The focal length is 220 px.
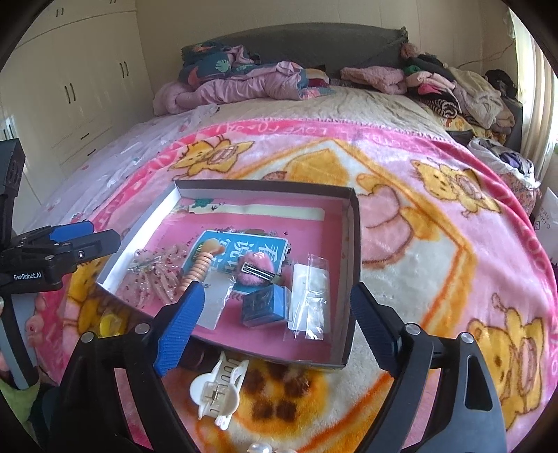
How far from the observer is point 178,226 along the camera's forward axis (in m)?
0.31

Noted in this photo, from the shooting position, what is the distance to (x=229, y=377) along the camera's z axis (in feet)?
0.45

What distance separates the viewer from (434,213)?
0.28 metres

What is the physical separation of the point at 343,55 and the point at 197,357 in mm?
2007

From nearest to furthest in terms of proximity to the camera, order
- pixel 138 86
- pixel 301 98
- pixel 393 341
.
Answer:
pixel 393 341, pixel 301 98, pixel 138 86

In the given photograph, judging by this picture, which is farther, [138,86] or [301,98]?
[138,86]

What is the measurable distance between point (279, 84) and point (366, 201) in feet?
3.27

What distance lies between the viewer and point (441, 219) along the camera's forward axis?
264 millimetres

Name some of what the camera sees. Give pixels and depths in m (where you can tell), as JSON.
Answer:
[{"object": "pink bow clip", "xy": [153, 271], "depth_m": 0.219}, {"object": "pink cartoon blanket", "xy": [453, 244], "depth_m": 0.228}, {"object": "shallow cardboard box", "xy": [355, 244], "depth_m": 0.221}, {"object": "orange spiral hair tie", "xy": [202, 265]}, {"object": "pink fuzzy clip", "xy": [256, 268], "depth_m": 0.212}]

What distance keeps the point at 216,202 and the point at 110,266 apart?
198 millimetres

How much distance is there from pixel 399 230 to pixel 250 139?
0.44 metres

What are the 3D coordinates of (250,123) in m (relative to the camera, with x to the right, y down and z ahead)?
(-0.084, -0.334, 0.619)

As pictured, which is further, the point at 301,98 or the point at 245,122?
the point at 301,98

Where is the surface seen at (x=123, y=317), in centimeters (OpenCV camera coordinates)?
(-19.6, 11.4, 20.3)

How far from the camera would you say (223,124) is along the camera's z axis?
609 millimetres

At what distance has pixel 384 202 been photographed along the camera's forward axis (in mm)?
309

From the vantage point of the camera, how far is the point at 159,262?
22.6 centimetres

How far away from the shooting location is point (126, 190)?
0.42 metres
